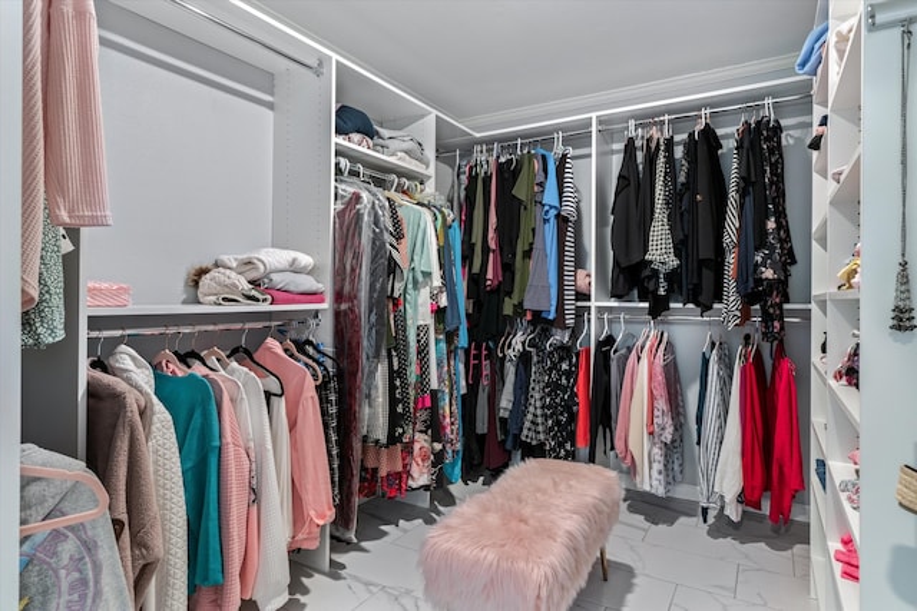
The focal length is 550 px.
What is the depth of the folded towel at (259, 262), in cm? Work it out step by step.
Endpoints: (218, 266), (306, 254)
True span ~ 35.2 cm
Apparent span = sqrt((306 - 218)**2 + (266 - 254)**2) = 89 px
Depth = focal length * true span / apparent span = 550 * 35.2 / 89 = 217.5 cm
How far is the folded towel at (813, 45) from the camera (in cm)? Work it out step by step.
Endpoints: (825, 21), (803, 75)
True span ~ 21.9 cm
Apparent span = sqrt((825 - 803)**2 + (75 - 21)**2) = 58 px
Depth = focal length * true span / apparent span = 550 * 21.9 / 58 = 207.7 cm
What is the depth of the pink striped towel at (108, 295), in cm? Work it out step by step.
Endpoints: (86, 294), (130, 294)
True span ~ 13.4 cm
Apparent span = 130 - 86 = 44 px
Depth = focal length * true span / apparent span = 550 * 13.4 / 44 = 167.5 cm
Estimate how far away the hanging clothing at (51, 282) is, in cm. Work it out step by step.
Endpoints: (44, 203), (44, 347)
True span ~ 27.3 cm
Apparent span = 347 - 203 = 144 px
Depth = focal length * true span / apparent span = 550 * 27.3 / 144 = 104.3 cm
